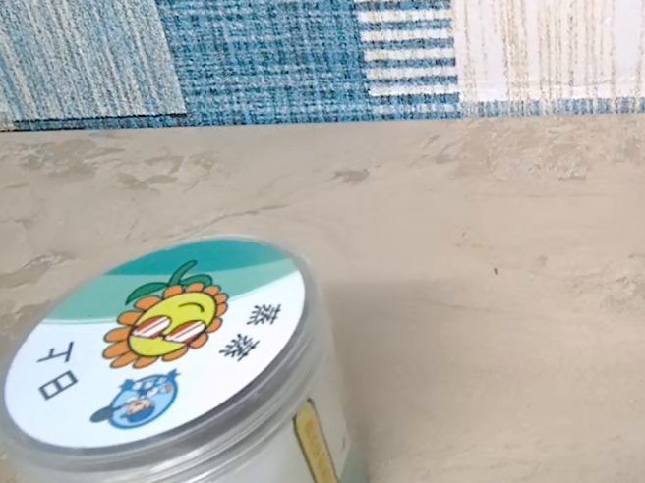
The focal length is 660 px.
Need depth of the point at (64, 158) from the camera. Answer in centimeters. 52.1 cm
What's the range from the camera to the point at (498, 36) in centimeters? 46.6 cm
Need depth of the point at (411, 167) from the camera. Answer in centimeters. 42.5 cm
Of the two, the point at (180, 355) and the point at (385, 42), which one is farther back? The point at (385, 42)
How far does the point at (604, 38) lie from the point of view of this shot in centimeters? 44.2 cm
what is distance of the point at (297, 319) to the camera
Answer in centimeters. 20.5 cm
